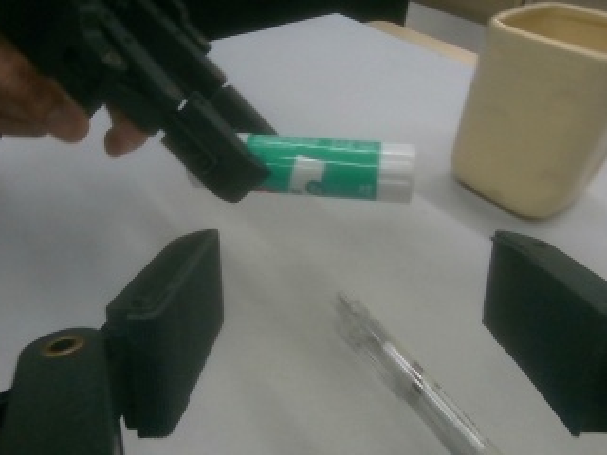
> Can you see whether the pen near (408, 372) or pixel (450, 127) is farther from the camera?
Pixel (450, 127).
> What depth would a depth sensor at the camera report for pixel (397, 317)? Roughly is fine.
0.22 meters.
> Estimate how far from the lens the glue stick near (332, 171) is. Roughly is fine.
0.17 meters.
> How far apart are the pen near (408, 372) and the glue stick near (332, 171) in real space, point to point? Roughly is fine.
0.10 meters.
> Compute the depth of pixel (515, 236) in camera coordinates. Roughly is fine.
0.09 meters.
